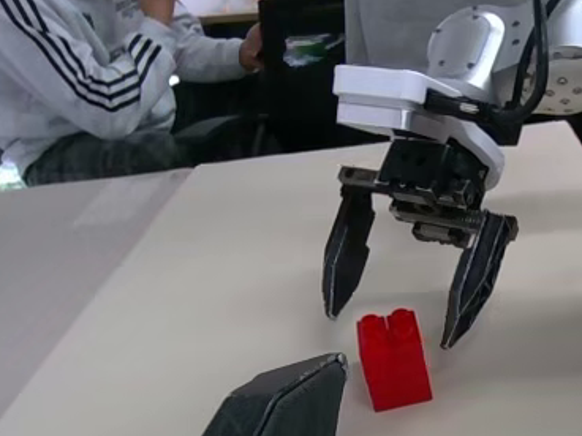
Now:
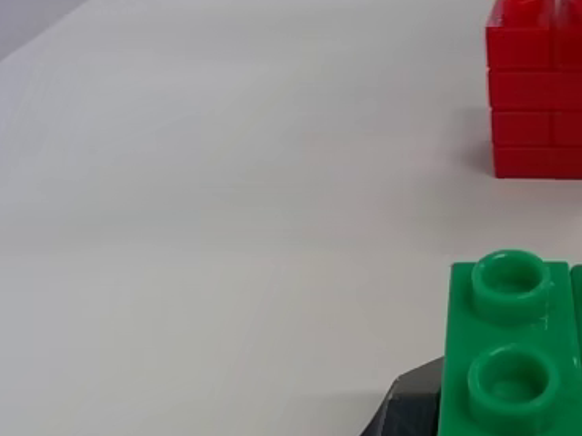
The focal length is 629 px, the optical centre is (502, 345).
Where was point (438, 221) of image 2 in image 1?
out of view
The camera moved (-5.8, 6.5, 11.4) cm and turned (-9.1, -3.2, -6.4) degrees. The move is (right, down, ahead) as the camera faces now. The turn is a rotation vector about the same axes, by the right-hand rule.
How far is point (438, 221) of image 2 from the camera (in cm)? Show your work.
Match in image 1: out of view, so can't triangulate
Depth ≈ 15.3 cm
